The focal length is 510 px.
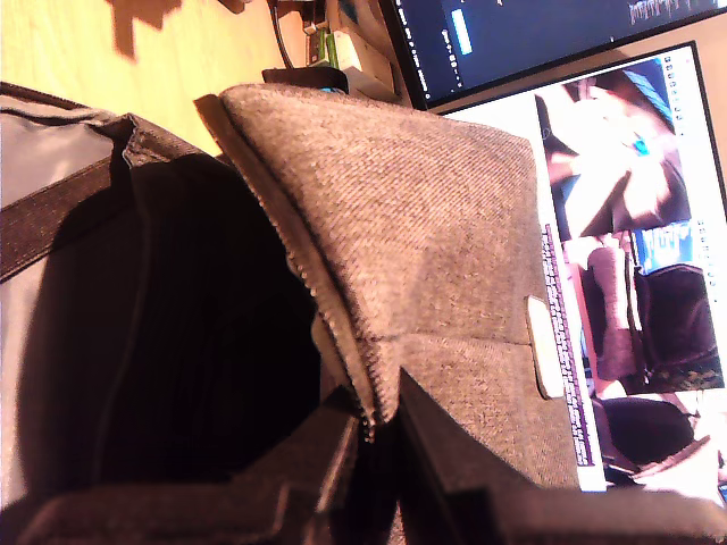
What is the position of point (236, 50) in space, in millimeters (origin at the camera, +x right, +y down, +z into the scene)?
(-142, -237, 544)

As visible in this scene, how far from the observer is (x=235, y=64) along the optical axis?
1.768 feet

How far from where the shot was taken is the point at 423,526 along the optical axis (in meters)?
0.089

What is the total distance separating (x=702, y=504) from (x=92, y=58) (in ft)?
1.498

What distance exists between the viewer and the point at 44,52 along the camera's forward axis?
1.169 ft

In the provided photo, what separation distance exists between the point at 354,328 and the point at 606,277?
531 mm

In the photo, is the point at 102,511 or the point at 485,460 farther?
the point at 485,460

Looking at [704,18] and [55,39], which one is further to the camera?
[704,18]

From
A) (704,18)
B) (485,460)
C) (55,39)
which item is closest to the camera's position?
(485,460)

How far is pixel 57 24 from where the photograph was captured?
368mm

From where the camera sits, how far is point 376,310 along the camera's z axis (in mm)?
106

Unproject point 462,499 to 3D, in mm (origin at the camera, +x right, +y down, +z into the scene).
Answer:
(12, 29, 66)

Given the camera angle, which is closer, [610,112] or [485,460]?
[485,460]

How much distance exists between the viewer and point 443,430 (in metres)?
0.095

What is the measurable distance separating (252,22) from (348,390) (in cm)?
57.4

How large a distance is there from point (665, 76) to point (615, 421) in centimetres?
37.0

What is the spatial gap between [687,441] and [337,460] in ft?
1.907

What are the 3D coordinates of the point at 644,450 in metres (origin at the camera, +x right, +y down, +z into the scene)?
(0.292, 0.187, 0.552)

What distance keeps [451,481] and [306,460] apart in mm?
24

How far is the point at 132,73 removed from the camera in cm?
42.2

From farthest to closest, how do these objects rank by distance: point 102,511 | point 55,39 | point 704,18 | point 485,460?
point 704,18, point 55,39, point 485,460, point 102,511

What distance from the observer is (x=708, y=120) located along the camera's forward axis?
52.7cm

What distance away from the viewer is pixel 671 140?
540 mm
